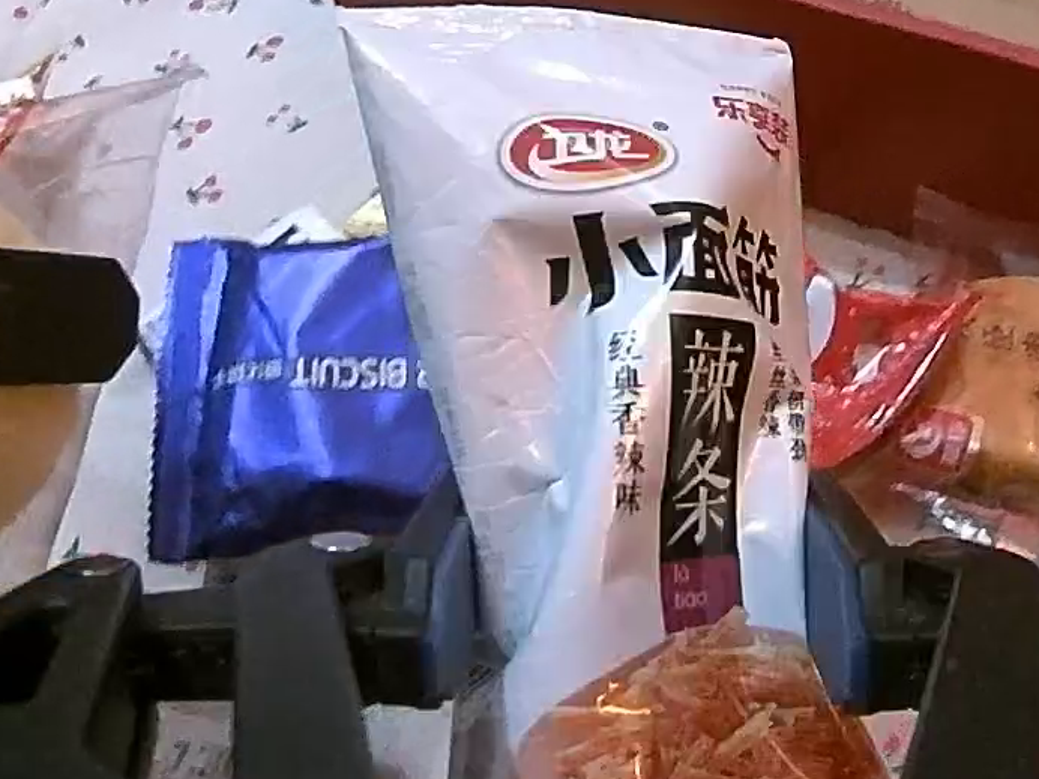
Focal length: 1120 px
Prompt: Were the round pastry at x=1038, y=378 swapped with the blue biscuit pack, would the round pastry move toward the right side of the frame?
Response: no

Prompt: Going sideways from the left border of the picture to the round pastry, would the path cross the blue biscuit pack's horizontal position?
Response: yes

